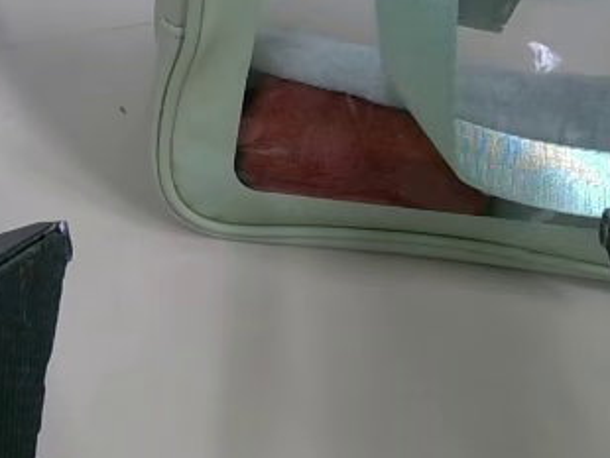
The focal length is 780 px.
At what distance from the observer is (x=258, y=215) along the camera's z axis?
0.268 metres

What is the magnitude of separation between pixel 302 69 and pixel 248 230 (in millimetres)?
61

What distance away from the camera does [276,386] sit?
23.0 cm

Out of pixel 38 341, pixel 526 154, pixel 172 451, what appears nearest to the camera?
pixel 38 341

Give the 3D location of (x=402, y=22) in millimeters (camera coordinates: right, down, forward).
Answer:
(27, -58, 215)

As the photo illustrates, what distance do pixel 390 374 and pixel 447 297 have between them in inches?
1.77

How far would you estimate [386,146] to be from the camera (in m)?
0.261

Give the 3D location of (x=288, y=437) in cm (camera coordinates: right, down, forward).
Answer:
(-0.4, 5.8, 21.8)

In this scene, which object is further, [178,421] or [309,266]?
[309,266]

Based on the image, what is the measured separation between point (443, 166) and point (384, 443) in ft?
0.306

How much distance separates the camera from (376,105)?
0.271m

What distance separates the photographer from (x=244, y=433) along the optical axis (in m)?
0.216

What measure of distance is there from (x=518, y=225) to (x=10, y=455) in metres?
0.226

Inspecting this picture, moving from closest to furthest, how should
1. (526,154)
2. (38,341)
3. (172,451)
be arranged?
(38,341)
(172,451)
(526,154)

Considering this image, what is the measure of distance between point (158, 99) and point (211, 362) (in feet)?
0.268

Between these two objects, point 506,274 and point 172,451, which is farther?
point 506,274

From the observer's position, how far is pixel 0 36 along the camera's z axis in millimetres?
321

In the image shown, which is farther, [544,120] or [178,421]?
[544,120]

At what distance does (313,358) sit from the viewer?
241 millimetres

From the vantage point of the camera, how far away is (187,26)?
0.720 feet

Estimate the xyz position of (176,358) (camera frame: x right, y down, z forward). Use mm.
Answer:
(-37, 38, 228)

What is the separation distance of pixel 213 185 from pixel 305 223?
0.037m

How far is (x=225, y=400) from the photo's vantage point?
222mm
